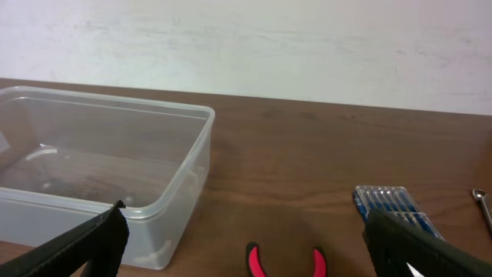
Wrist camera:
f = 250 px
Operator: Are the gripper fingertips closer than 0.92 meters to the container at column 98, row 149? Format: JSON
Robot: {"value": true}
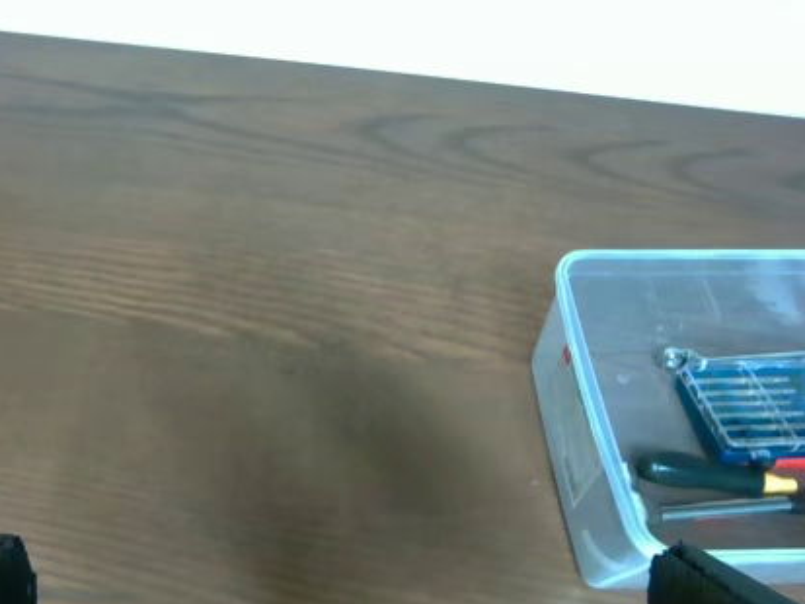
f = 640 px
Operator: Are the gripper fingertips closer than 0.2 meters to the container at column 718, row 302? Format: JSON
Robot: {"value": false}
